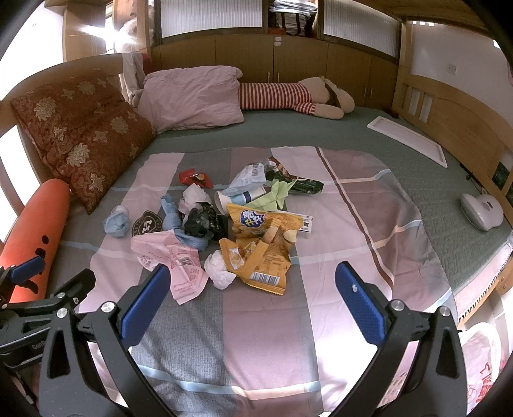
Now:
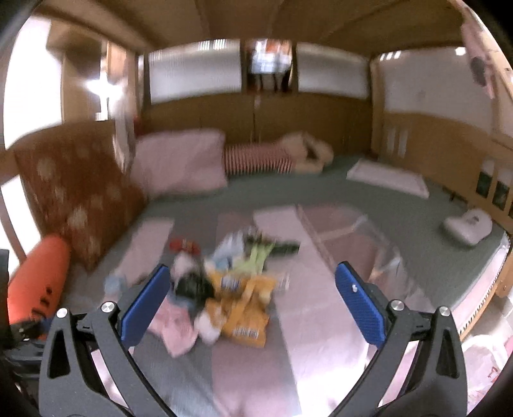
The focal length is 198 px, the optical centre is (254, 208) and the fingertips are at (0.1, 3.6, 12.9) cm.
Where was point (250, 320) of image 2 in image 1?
[271, 264]
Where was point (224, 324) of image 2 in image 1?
[241, 268]
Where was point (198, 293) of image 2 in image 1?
[211, 229]
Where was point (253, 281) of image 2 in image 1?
[280, 215]
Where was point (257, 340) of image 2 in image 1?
[277, 287]
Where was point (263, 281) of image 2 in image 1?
[290, 218]
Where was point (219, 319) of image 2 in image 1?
[235, 262]
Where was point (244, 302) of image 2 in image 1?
[266, 242]
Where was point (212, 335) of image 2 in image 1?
[226, 280]
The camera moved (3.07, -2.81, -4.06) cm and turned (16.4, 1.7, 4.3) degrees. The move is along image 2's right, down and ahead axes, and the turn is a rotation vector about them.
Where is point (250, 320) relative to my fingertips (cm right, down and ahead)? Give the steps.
In image 1: (271, 264)
Lens distortion: noticeable, but triangulation still works here
Without the rotation = (271, 264) rotated by (-16.4, -1.7, -4.3) degrees = (274, 331)
Parallax in x = 274 − 250 = 24 px
Pixels from centre = 274 − 254 = 20 px
Depth = (focal length × move right − pixels from centre × move ahead) ÷ parallax = (198 × 3.07 − 20 × (-4.06)) ÷ 24 = (607.86 − (-81.2)) ÷ 24 = 689.06 ÷ 24 = 28.7 cm
Right of the camera ≈ -0.6 cm
Down from the camera ≈ 18.3 cm
From the fingertips = (right, down, depth) − fingertips = (-0.6, 18.3, 28.7) − (0.1, 3.6, 12.9) = (-0.7, 14.7, 15.8) cm
Is that point where the fingertips would close? no
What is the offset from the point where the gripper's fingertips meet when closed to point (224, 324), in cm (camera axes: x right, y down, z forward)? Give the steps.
In image 1: (241, 268)
Lens distortion: too large to triangulate
Depth ≈ 27.0 cm
Right of the camera ≈ -4.6 cm
Down from the camera ≈ 18.3 cm
From the fingertips = (right, down, depth) − fingertips = (-4.6, 18.3, 27.0) − (0.1, 3.6, 12.9) = (-4.7, 14.7, 14.1) cm
Is that point where the fingertips would close? no
